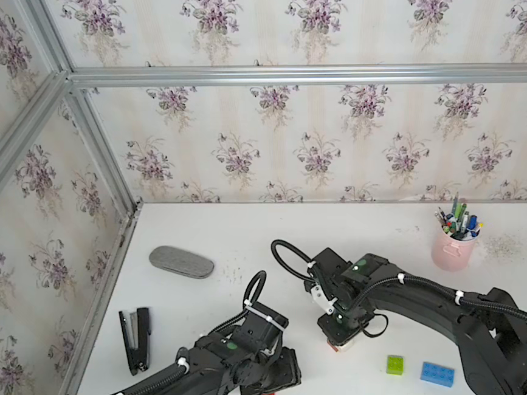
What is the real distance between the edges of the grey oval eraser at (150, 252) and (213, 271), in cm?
17.2
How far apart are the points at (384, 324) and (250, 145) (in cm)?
59.7
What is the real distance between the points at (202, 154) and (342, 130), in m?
0.365
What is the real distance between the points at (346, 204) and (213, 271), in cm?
41.4
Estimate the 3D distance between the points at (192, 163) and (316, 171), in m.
0.326
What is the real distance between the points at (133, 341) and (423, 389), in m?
0.610
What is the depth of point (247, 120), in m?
1.070
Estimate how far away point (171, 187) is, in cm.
121.1
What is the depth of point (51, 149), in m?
0.898
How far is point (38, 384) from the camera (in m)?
0.867
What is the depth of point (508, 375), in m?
0.545
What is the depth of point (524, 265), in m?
1.100
